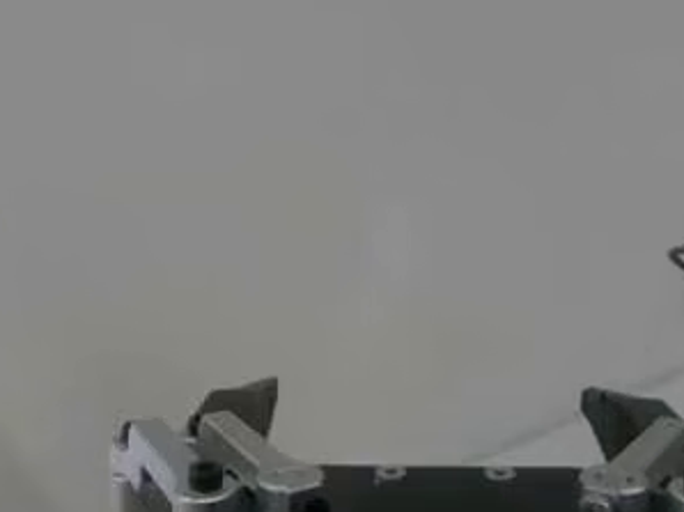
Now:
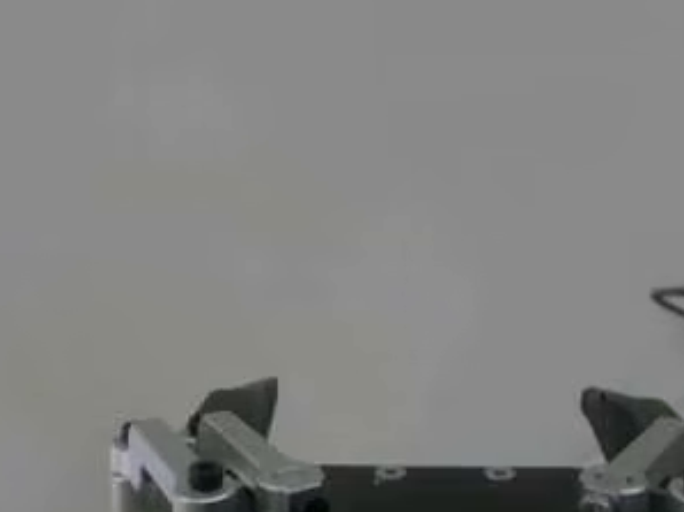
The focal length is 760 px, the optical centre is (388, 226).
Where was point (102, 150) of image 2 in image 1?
[128, 73]
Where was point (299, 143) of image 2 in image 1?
[326, 78]
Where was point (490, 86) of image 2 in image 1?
[521, 31]
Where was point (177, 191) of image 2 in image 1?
[202, 119]
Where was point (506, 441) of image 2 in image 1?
[512, 389]
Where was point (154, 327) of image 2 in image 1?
[172, 253]
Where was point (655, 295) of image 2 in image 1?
[670, 253]
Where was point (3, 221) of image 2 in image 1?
[27, 138]
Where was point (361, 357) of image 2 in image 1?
[375, 296]
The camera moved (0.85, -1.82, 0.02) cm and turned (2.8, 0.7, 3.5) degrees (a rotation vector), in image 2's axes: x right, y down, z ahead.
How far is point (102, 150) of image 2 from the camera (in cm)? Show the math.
Match in image 1: (128, 73)
Lens distortion: small
Without the rotation = (128, 73) rotated by (-2.8, -0.7, -3.5) degrees = (112, 127)
Disparity in y = 127 - 150 = -23 px
Pixels from centre = 127 - 226 = -99 px
Depth = (focal length * move down - pixels from centre * move ahead) / disparity = (760 * (-1.82) - (-99) * 0.02) / (-23) = (-1383.2 - (-1.98)) / (-23) = -1381.22 / (-23) = 60.1 cm
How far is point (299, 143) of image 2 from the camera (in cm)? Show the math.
Match in image 1: (326, 78)
Lens distortion: small
Without the rotation = (326, 78) rotated by (-2.8, -0.7, -3.5) degrees = (309, 120)
Disparity in y = 120 - 143 = -23 px
Pixels from centre = 120 - 226 = -106 px
Depth = (focal length * move down - pixels from centre * move ahead) / disparity = (760 * (-1.82) - (-106) * 0.02) / (-23) = (-1383.2 - (-2.12)) / (-23) = -1381.08 / (-23) = 60.0 cm
